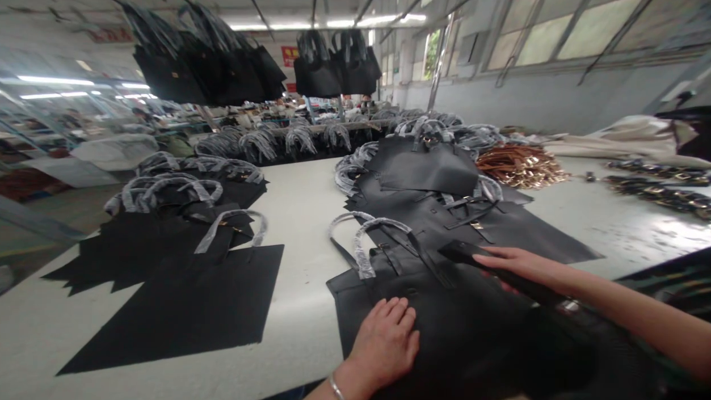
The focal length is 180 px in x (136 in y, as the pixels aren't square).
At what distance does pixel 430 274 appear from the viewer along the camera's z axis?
1.334 ft

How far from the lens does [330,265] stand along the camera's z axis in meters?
0.45

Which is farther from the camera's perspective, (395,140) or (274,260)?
(395,140)

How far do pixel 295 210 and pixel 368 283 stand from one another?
0.45 m

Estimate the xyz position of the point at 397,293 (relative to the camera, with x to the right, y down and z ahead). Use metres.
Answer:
(0.088, 0.265, 0.370)

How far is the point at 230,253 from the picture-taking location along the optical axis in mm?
512

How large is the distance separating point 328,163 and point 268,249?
1001 mm

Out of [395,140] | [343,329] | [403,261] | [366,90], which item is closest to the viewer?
[343,329]

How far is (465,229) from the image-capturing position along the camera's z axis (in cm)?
52.7

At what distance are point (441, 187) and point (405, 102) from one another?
720.1 cm

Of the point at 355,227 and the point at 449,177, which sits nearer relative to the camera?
the point at 355,227

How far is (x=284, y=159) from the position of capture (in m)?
1.35

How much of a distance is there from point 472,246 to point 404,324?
0.734 feet

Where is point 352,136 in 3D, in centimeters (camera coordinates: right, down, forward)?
(-2.5, -86.7, 185.2)

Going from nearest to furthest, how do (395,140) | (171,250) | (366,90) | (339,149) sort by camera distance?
(171,250) → (395,140) → (339,149) → (366,90)

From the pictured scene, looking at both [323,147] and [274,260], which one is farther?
[323,147]

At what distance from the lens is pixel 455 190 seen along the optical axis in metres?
0.63

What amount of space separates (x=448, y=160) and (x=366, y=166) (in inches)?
12.56

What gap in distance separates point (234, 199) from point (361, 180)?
0.56 metres

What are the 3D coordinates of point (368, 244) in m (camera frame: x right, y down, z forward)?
(0.038, 0.173, 0.509)

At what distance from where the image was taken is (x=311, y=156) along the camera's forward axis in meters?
1.39

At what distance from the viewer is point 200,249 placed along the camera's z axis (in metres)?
0.53

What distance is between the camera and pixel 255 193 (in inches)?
32.63
